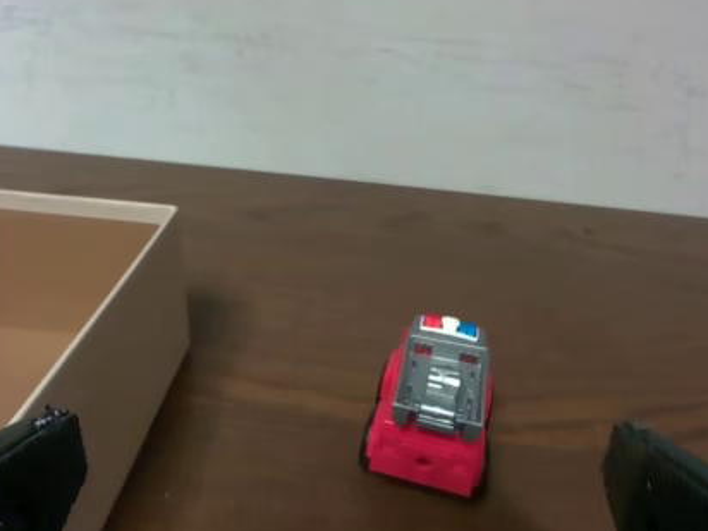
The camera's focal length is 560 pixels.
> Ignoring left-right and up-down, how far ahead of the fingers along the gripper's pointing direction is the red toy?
around 4.7 in
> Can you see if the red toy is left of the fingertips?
no
